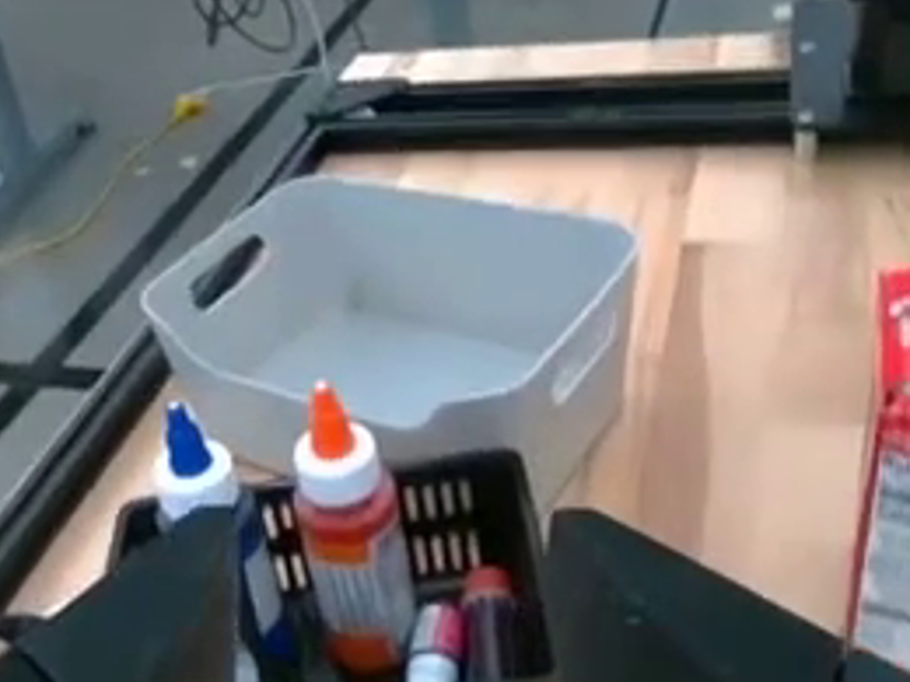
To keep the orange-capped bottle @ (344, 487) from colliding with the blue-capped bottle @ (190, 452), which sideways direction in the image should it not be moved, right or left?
left
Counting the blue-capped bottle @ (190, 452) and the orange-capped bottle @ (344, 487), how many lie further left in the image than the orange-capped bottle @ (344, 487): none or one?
one
